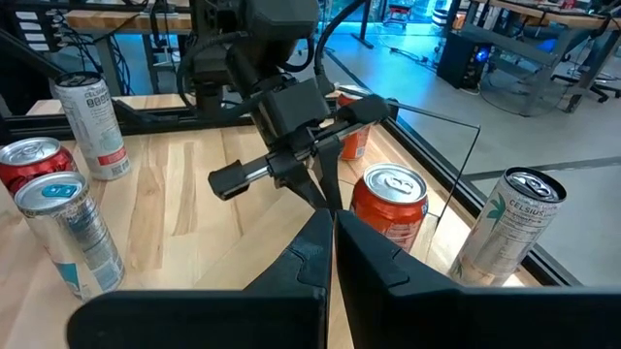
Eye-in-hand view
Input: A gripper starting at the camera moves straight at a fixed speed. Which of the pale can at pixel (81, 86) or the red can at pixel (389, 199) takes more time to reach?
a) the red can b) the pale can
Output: b
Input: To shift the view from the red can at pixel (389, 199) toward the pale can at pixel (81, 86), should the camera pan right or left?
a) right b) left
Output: b
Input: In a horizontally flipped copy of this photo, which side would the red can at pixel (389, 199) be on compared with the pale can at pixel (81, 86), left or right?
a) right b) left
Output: b
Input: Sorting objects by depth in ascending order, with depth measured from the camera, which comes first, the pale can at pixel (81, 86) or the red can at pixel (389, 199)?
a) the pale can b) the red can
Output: b
